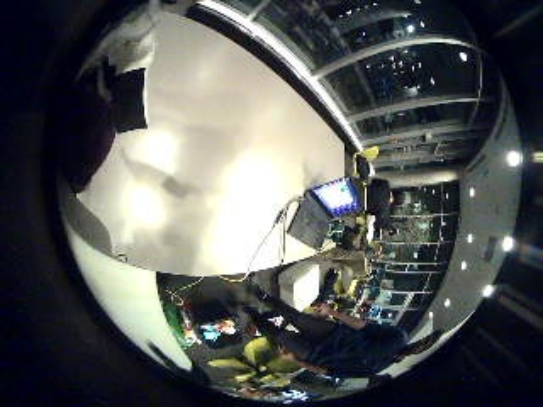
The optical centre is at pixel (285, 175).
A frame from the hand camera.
The point at (279, 272) or the point at (207, 234), farther from camera?
the point at (279, 272)
Which has the larger depth value, the point at (304, 224) or the point at (372, 77)?
the point at (372, 77)
How far is the point at (218, 161) from me, looking through this camera?
~0.38m
I wonder if the point at (313, 72) is further away from the camera than the point at (347, 151).
no
Compute the norm of the vector from the point at (207, 234) to the point at (347, 151).
~3.76m
